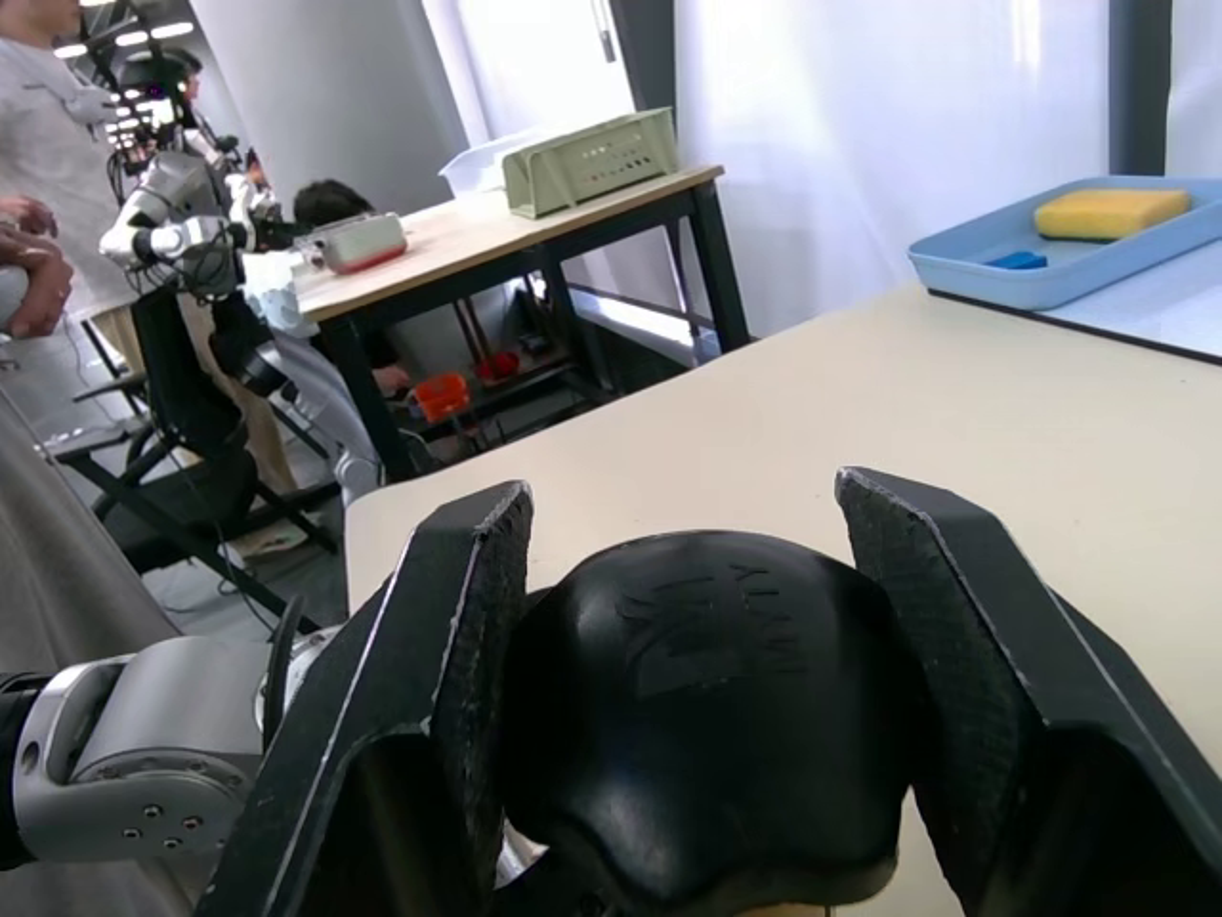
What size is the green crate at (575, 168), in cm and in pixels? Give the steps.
Actual size: about 33.5 cm
Opposite edges: (506, 190), (674, 137)
Size in pixels = sqrt((674 - 506)^2 + (190 - 137)^2) = 176 px
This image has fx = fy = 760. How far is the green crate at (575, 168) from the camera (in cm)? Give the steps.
Depth = focal length * actual size / size in pixels = 760 * 33.5 / 176 = 144.7 cm
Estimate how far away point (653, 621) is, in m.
0.075
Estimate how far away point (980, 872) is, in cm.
6.4
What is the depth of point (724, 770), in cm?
6.4
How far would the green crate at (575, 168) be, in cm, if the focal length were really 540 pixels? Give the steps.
Depth = focal length * actual size / size in pixels = 540 * 33.5 / 176 = 102.8 cm
